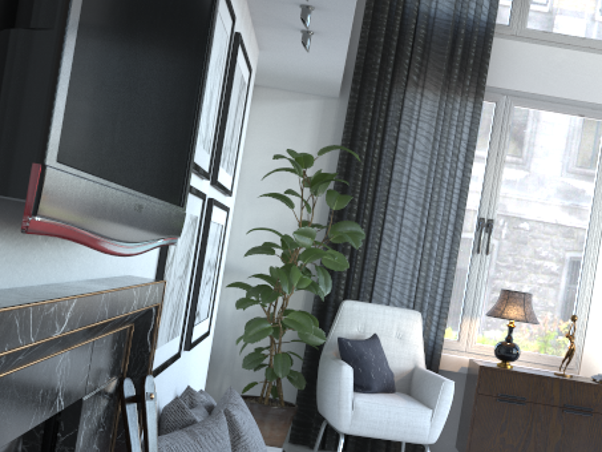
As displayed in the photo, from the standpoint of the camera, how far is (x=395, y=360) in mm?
6116

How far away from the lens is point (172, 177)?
1989 mm

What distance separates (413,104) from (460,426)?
1733 millimetres

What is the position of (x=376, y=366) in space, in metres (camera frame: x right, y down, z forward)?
(0.37, 0.69, 5.79)

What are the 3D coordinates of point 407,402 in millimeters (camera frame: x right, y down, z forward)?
(515, 854, 5683)

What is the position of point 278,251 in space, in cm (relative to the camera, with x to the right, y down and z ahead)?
(-12, 14, 643)

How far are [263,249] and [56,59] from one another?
4826 millimetres

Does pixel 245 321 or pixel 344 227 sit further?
pixel 245 321

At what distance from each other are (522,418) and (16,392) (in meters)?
4.73

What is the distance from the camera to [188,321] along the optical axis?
396 centimetres

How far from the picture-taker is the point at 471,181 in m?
6.45

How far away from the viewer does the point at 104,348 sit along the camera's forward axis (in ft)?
6.89

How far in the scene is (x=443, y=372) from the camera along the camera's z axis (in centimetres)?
640

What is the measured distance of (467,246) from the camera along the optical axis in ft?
21.1

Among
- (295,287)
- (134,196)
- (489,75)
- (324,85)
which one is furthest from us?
(489,75)

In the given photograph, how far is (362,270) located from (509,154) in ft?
3.40

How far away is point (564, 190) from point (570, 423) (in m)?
1.31

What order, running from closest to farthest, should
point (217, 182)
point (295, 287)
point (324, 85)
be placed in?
point (217, 182) → point (295, 287) → point (324, 85)

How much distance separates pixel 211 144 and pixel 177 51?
1.82 metres

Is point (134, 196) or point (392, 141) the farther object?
point (392, 141)

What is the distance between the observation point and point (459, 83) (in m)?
6.35

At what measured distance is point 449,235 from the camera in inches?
249
